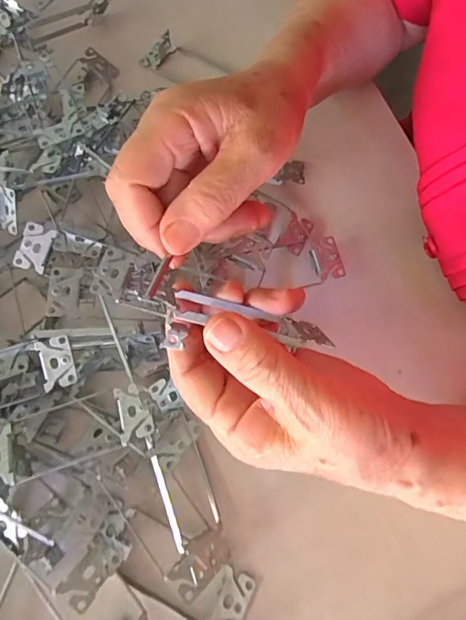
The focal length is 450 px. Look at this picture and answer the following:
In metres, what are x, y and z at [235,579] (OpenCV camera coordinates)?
(0.003, 0.159, 0.318)

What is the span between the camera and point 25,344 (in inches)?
12.50

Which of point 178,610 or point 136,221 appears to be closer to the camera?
point 136,221

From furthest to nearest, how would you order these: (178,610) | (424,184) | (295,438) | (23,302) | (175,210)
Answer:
1. (23,302)
2. (178,610)
3. (424,184)
4. (295,438)
5. (175,210)

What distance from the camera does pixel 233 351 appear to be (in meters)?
0.219

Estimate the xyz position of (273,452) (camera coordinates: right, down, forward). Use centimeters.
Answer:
(2.1, 6.7, 24.3)

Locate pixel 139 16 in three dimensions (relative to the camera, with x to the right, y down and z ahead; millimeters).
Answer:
(-96, -299, 410)

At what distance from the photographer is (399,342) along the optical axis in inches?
13.29

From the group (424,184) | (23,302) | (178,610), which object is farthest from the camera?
(23,302)

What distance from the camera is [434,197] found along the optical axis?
0.276 metres

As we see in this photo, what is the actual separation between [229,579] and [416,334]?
0.200 metres

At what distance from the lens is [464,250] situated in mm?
265

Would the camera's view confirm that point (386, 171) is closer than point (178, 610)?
No

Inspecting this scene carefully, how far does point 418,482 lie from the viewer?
9.79 inches

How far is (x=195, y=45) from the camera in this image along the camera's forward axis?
404 millimetres

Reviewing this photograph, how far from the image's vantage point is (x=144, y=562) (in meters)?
0.322

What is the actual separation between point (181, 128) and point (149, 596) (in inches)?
10.93

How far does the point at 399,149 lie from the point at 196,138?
0.227 meters

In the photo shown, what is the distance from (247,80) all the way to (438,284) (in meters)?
0.216

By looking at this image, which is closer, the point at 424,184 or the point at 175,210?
the point at 175,210

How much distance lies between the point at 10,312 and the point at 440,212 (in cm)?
31.7

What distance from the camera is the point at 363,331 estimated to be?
339mm
